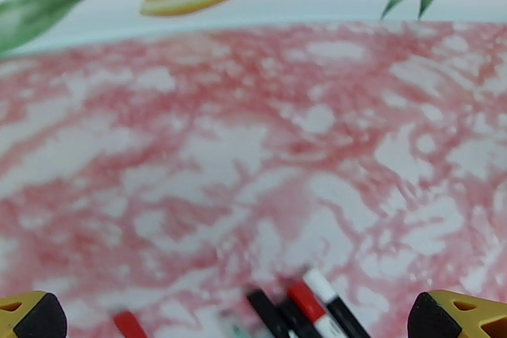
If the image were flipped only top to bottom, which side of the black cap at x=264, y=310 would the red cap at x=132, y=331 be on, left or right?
Left
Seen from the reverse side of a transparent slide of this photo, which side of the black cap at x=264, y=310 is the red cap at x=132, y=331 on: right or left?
Right
